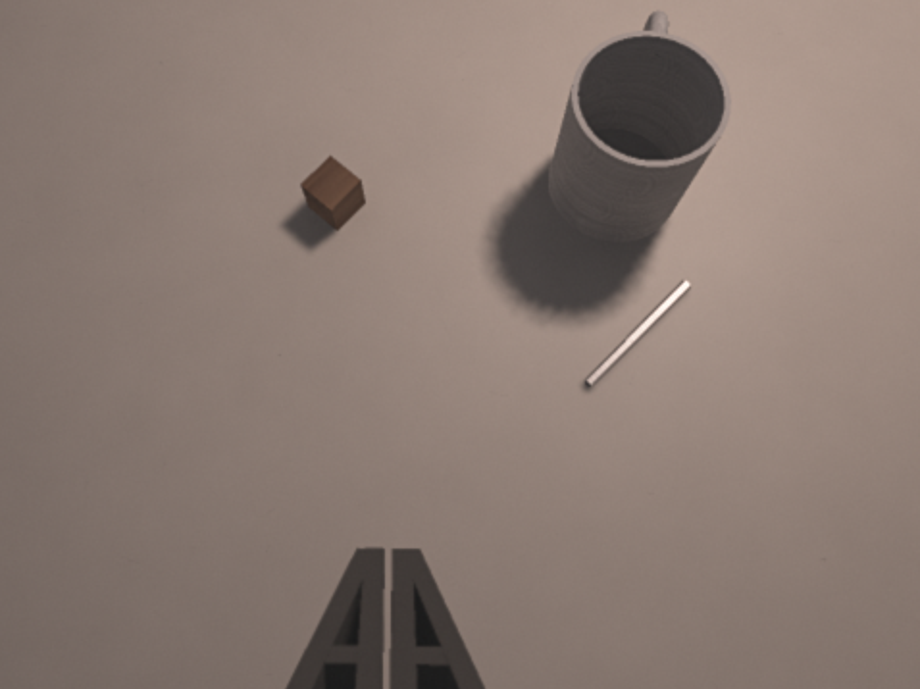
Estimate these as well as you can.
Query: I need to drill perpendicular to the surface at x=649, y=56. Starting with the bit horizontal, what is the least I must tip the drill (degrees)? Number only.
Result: 0
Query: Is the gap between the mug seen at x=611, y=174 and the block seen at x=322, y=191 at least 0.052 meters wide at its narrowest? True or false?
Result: True
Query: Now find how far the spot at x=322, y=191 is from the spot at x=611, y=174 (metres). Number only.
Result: 0.159
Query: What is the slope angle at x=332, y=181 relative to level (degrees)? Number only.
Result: 0
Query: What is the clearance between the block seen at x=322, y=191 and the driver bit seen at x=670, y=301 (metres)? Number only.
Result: 0.164
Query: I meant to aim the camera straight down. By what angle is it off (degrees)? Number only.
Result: 15
